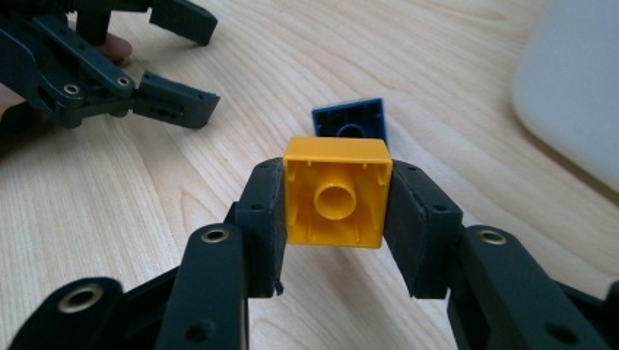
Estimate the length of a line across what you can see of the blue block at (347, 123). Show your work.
Real size ~ 3.1 cm
Endpoints: (314, 126), (384, 120)
Apparent size = sqrt((384 - 314)**2 + (126 - 120)**2) = 70 px
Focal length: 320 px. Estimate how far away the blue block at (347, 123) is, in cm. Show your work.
Depth = focal length * real size / apparent size = 320 * 3.1 / 70 = 14.2 cm
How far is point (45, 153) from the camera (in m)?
0.194
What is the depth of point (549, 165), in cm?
14.4
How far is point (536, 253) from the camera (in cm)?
12.5
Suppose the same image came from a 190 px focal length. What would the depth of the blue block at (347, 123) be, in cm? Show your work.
Depth = focal length * real size / apparent size = 190 * 3.1 / 70 = 8.4 cm
